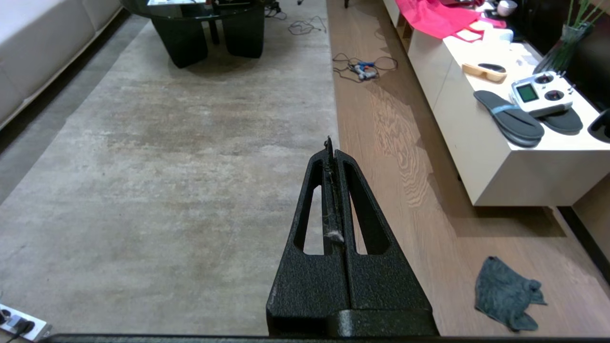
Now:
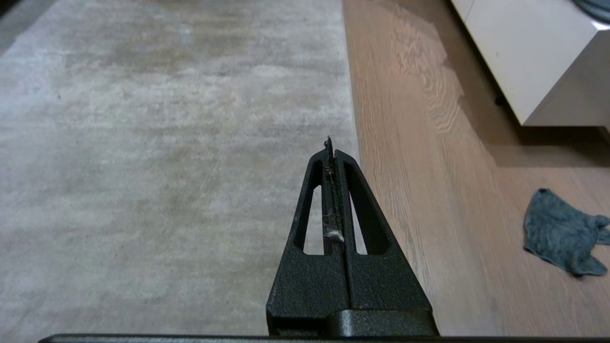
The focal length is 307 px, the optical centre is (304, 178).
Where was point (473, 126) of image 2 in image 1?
[439, 201]
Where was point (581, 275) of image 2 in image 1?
[518, 330]
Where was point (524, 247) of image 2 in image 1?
[475, 307]
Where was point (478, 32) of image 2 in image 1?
[442, 122]
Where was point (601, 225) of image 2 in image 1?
[534, 288]
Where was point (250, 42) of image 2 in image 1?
[258, 123]
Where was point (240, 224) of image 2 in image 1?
[252, 287]
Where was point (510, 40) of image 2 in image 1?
[462, 137]
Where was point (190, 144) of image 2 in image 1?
[211, 217]
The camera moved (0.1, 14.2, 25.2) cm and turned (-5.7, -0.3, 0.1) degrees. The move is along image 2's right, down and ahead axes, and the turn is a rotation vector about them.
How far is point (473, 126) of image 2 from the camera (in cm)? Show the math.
In image 1: (439, 201)
Lens distortion: small
Corrected for the turn = (439, 201) rotated by (5.7, 0.3, -0.1) degrees = (441, 170)
Disparity in y = 170 - 126 = 44 px
Pixels from centre = 170 - 178 = -8 px
Depth = (focal length * move down - pixels from centre * move ahead) / disparity = (307 * 14.2 - (-8) * 25.2) / 44 = (4359.4 - (-201.6)) / 44 = 4561 / 44 = 103.7 cm
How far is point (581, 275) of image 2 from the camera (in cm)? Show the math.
In image 1: (518, 330)
Lens distortion: small
Corrected for the turn = (518, 330) rotated by (5.7, 0.3, -0.1) degrees = (511, 294)
Disparity in x = 511 - 581 = -70 px
Pixels from centre = 511 - 304 = 207 px
Depth = (focal length * move right - pixels from centre * move ahead) / disparity = (307 * 0.1 - 207 * 25.2) / (-70) = (30.7 - 5216.4) / (-70) = -5185.7 / (-70) = 74.1 cm
